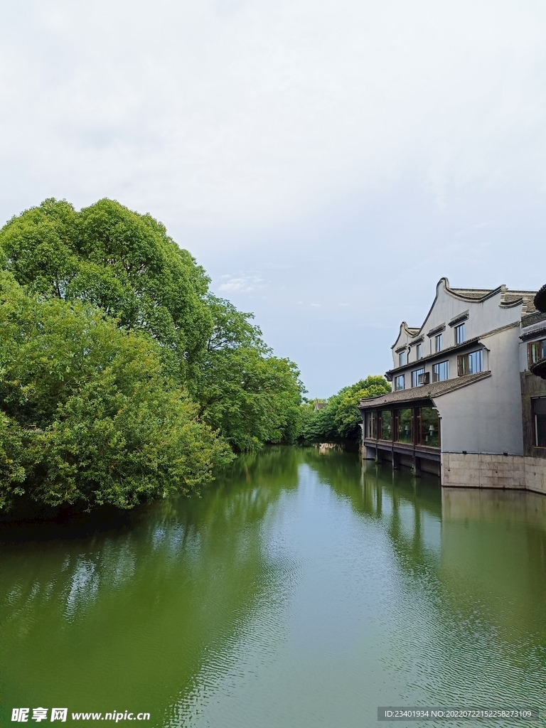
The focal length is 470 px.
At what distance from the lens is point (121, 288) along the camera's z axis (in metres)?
15.0

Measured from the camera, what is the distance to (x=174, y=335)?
16625mm

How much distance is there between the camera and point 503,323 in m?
18.7

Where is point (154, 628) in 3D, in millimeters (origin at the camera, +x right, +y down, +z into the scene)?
(-1624, 3632, 6465)

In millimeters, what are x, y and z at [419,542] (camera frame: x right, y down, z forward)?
(3387, 4109, 10875)

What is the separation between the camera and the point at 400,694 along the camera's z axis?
4.91 m

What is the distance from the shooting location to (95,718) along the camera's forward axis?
4.53 meters

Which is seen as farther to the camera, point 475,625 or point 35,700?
point 475,625

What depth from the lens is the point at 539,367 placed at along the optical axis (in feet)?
41.5

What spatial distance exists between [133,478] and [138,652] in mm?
5048

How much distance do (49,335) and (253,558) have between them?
21.0 feet

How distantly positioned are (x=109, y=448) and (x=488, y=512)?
10.7 metres

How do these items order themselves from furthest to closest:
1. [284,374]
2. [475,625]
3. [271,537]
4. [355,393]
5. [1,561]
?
[355,393], [284,374], [271,537], [1,561], [475,625]

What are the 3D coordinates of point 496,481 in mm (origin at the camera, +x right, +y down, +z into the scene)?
(8339, 4388, 17578)

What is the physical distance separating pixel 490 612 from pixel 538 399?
12.2m

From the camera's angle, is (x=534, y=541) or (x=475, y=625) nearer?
(x=475, y=625)

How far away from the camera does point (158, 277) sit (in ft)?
54.0

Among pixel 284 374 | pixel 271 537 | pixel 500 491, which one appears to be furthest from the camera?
pixel 284 374

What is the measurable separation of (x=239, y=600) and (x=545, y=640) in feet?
14.0

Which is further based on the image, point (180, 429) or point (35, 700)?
point (180, 429)

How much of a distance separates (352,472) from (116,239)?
16.7 meters

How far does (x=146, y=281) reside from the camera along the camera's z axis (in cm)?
1608

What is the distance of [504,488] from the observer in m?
17.5
